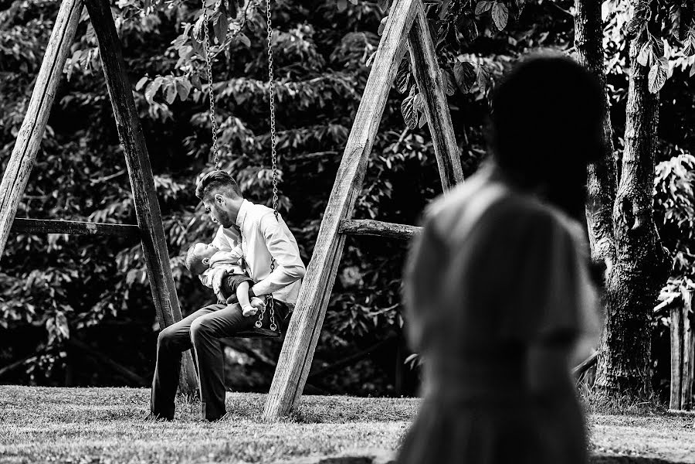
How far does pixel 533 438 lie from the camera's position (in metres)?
4.04

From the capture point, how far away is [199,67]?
1717 cm

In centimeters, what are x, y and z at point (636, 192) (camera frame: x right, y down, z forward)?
(258, -35, 1714)

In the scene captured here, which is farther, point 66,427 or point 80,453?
point 66,427

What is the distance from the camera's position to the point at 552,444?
4066mm

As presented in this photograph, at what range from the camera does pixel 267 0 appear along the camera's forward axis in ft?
47.7

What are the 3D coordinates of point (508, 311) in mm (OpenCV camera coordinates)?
(332, 163, 3963)

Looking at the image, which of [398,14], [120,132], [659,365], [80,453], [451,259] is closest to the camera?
[451,259]

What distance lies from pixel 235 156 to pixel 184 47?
9.80 m

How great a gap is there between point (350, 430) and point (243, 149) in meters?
15.5

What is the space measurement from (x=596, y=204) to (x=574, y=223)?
13.3m

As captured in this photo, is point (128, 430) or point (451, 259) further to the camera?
point (128, 430)

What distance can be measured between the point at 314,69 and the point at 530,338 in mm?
23374

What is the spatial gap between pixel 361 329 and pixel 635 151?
10377 mm

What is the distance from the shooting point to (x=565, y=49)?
80.6 ft

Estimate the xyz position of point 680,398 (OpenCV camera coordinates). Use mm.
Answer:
(3422, 1709, 19766)

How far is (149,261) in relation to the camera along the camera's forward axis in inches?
668

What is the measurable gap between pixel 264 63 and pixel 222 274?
46.4ft

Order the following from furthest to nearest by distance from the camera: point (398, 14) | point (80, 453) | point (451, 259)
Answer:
1. point (398, 14)
2. point (80, 453)
3. point (451, 259)

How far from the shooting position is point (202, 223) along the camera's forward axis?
25.7 metres

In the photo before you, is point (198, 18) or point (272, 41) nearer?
point (198, 18)

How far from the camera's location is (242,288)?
1294 cm

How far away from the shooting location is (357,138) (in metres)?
13.7
